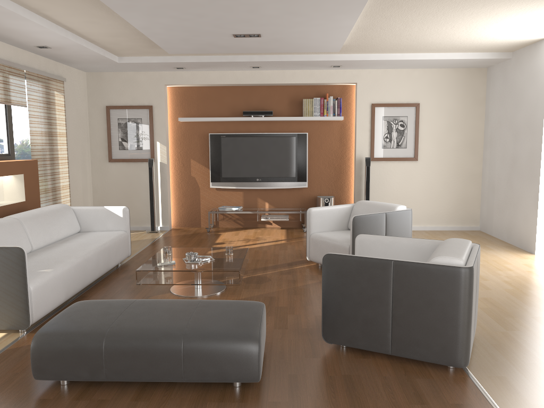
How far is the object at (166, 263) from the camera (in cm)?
421.8
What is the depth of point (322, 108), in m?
7.463
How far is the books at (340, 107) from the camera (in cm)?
748.1
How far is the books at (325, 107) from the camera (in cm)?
748.2
